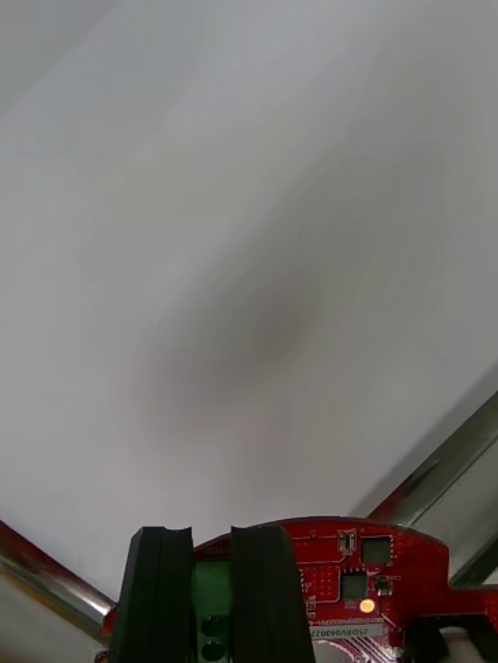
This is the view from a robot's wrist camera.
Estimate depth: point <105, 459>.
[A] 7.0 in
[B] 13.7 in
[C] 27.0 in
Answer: A
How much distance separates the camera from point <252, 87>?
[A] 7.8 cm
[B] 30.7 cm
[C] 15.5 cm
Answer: C
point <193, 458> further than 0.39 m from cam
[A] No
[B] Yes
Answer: A
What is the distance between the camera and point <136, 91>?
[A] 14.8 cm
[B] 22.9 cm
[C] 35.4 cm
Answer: A
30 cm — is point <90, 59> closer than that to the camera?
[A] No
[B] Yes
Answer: B
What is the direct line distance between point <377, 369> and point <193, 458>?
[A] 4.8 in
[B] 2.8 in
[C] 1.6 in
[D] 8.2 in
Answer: B
